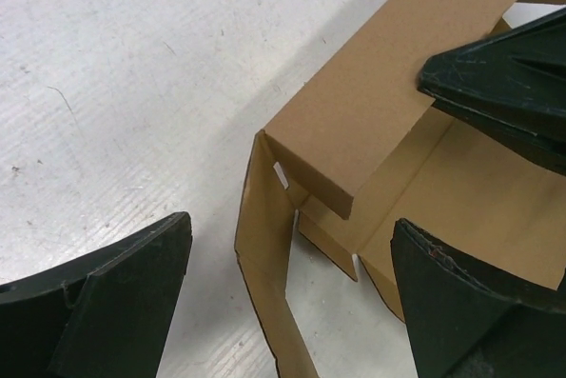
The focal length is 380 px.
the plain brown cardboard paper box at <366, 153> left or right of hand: Right
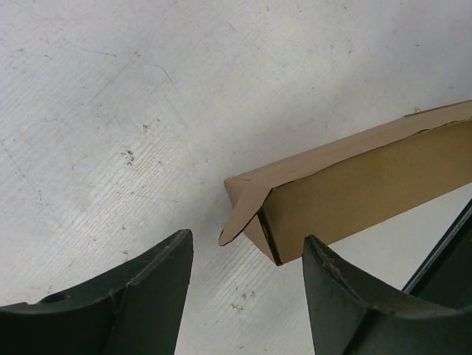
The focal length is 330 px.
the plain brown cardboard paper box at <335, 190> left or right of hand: Right
